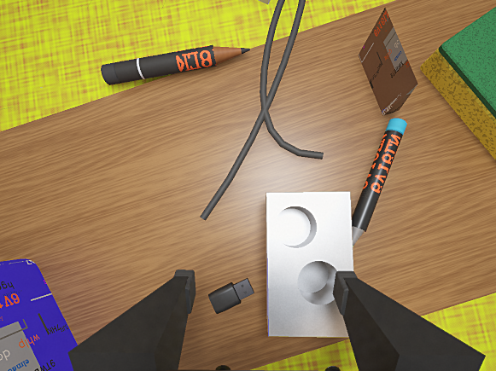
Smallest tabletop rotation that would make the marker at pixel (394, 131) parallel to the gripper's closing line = 68 degrees
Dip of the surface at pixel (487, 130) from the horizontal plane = 90 degrees
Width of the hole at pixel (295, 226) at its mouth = 27 mm
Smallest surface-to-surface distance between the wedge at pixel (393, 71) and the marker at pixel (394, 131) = 6 mm
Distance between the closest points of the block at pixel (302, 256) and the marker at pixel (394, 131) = 6 mm
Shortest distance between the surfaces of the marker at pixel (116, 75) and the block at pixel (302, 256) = 115 mm
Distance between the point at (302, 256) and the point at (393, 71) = 141 mm
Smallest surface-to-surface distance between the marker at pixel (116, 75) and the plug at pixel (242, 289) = 171 mm
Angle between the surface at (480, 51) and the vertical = 90 degrees
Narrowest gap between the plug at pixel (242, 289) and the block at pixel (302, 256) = 9 mm
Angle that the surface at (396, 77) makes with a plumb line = 0 degrees
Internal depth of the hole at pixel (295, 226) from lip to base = 26 mm
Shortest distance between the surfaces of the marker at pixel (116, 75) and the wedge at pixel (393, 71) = 88 mm
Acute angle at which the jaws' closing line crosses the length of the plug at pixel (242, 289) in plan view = 26 degrees
